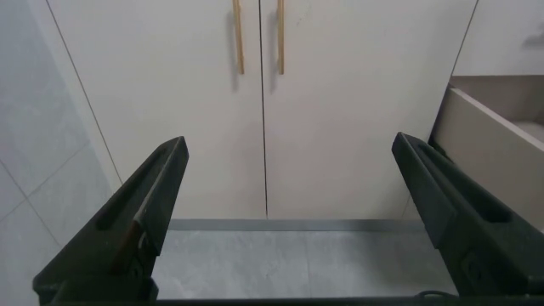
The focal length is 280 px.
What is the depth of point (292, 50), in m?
0.526
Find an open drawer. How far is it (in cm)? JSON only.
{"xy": [493, 127], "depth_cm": 47.7}
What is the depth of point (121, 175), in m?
0.696
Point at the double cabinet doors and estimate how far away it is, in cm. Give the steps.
Location: (340, 101)
Opposite edges: (93, 109), (438, 109)
Size in the image = 438 - 93 = 345 px
Physical size ≈ 74.1 cm
Distance = focal length · physical size / size in the image = 280 · 74.1 / 345 = 60.1 cm
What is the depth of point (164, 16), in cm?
49.0
